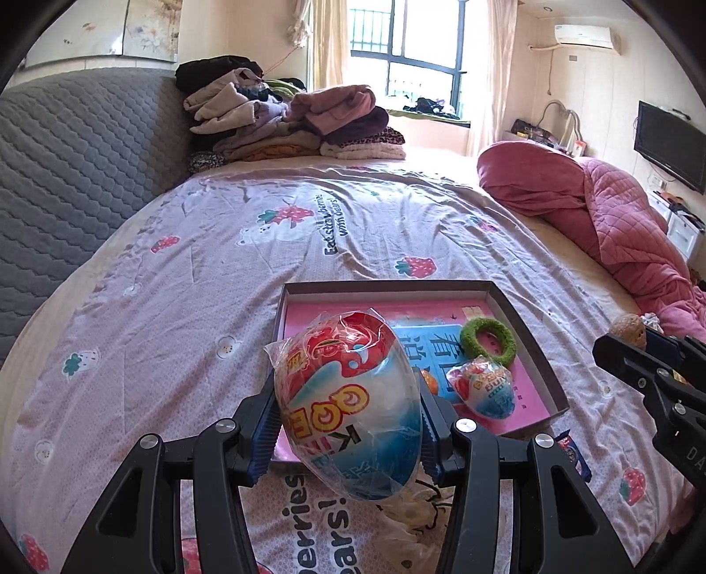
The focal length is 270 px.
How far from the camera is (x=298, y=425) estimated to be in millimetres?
77

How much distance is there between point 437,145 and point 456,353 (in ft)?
9.404

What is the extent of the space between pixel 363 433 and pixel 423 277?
375mm

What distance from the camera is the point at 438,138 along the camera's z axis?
93.81 inches

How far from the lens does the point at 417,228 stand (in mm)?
530

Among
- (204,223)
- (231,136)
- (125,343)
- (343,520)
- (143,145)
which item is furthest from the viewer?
(231,136)

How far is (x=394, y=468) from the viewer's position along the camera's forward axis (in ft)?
0.229

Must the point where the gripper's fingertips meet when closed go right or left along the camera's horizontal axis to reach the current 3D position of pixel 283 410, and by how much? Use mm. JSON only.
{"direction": "left", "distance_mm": 22}

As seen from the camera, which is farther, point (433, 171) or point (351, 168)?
point (433, 171)

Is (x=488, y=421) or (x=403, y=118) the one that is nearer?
(x=488, y=421)

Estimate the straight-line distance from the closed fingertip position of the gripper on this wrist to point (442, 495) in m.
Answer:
0.112

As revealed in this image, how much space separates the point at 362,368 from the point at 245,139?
123.6cm

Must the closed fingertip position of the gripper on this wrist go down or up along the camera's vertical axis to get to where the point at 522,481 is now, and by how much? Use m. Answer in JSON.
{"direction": "down", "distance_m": 0.020}

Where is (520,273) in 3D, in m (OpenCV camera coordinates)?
(0.321, -0.055, 0.437)

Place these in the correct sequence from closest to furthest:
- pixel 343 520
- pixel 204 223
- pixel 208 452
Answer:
1. pixel 208 452
2. pixel 343 520
3. pixel 204 223

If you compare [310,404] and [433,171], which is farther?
[433,171]

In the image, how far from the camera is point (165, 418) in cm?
21.1

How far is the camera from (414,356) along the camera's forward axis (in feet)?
0.961

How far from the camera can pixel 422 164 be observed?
1.020m

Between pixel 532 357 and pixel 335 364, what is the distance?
0.303 meters

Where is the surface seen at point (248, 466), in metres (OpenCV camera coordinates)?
(-0.028, 0.045, 0.062)

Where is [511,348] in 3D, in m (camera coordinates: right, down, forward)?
(0.191, 0.054, 0.277)

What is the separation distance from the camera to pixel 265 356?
0.288 metres

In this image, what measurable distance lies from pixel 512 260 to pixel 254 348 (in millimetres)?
484

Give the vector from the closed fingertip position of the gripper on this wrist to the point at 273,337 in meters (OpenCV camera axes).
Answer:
(-0.079, 0.001, 0.147)

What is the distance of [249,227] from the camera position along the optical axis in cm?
49.9

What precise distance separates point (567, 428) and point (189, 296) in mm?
520
